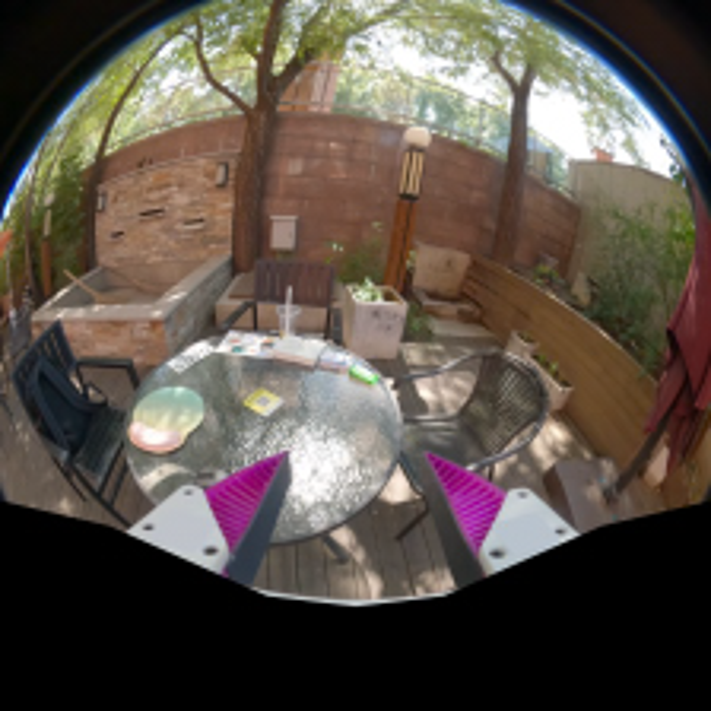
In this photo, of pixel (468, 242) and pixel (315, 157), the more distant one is pixel (468, 242).
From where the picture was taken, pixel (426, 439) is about 1.1 meters away.
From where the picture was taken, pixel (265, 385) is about 0.8 meters away.
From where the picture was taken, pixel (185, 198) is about 2.7 meters away.
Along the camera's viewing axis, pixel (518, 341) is 2.4 meters out.
